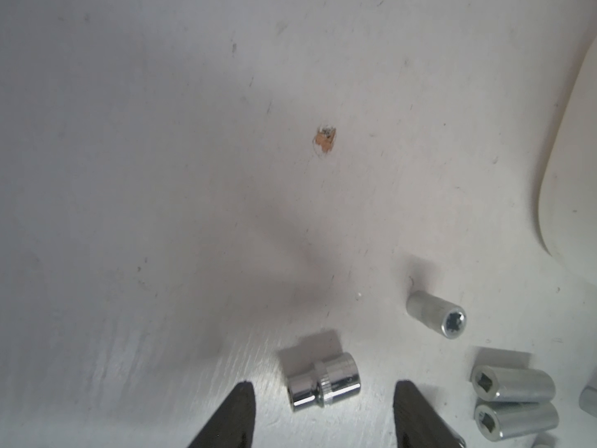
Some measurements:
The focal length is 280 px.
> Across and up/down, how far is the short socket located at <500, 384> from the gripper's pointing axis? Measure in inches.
In the gripper frame, pointing the fingers straight at the short socket located at <500, 384> calls for a shift of 4.1 in to the right and 1.9 in down.
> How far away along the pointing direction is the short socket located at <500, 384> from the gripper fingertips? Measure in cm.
It's 3.2 cm.
